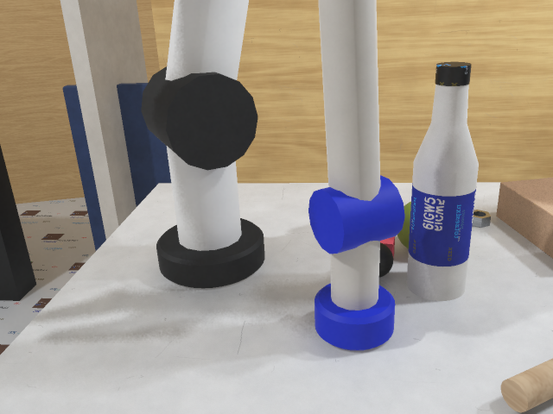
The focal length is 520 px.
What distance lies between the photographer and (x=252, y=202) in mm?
803

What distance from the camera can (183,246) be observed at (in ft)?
1.961

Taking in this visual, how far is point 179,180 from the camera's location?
0.560 metres

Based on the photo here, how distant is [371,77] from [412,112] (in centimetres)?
54.6

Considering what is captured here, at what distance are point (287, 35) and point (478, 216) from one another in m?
0.442

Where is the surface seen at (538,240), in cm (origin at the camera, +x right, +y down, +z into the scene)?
(31.1, 4.0, 62.5)

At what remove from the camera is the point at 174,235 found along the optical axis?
2.055 feet

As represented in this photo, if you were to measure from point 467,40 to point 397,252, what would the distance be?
43.2 centimetres

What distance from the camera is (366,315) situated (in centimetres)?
45.8

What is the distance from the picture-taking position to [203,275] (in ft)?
1.861

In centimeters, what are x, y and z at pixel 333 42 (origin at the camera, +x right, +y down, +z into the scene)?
(4.3, -12.3, 39.2)

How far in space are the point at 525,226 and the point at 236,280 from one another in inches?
14.29

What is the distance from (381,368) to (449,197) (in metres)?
0.169

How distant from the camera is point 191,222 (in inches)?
22.62

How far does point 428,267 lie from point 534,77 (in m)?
0.522

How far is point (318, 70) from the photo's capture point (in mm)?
908

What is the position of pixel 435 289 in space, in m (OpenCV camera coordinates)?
(0.160, 0.083, 0.530)

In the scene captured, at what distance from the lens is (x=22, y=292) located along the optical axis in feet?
6.048
